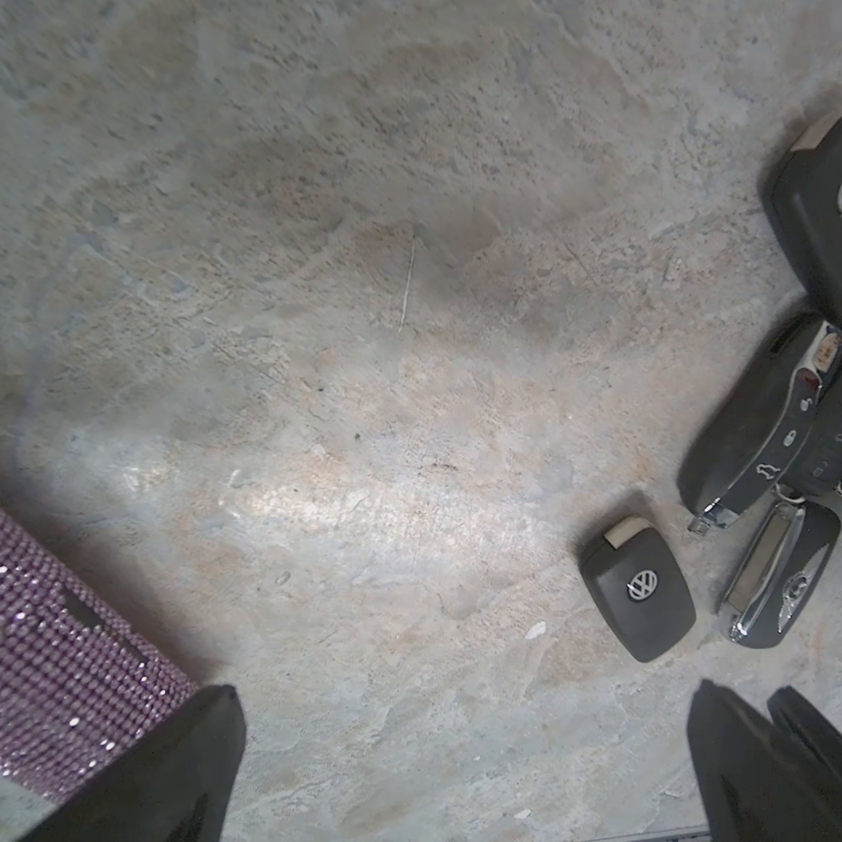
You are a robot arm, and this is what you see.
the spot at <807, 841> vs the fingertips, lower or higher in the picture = lower
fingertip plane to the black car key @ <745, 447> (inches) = 3.4
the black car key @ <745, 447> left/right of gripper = right
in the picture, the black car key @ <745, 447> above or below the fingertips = above
